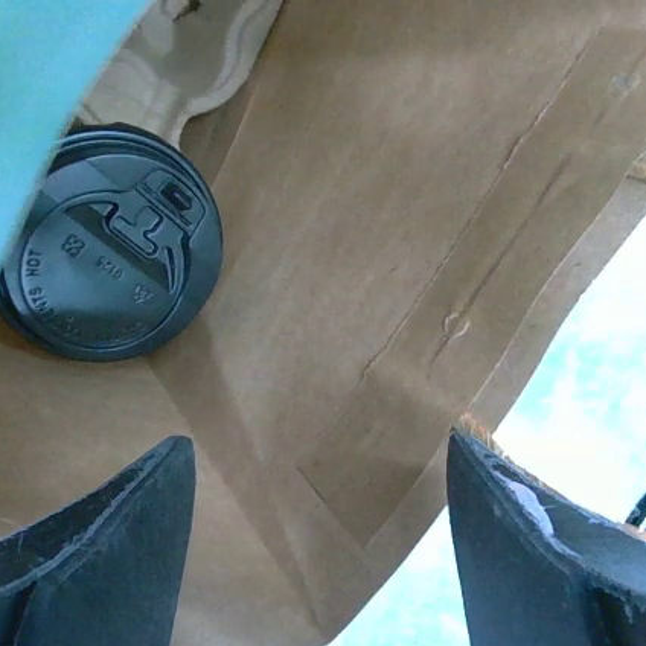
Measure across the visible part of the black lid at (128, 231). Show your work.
Actual span ≈ 8.9 cm
Edge pixels: (68, 356), (170, 146)
Span in pixels = √((170 - 68)² + (356 - 146)²) = 233 px
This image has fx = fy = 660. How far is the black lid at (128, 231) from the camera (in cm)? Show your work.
Distance from the camera = focal length × actual span / span in pixels = 660 × 8.9 / 233 = 25.2 cm
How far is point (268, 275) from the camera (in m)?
0.258
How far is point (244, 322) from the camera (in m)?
0.260
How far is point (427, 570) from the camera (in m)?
0.364
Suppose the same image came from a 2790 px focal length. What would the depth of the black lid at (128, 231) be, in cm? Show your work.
Distance from the camera = focal length × actual span / span in pixels = 2790 × 8.9 / 233 = 106.6 cm
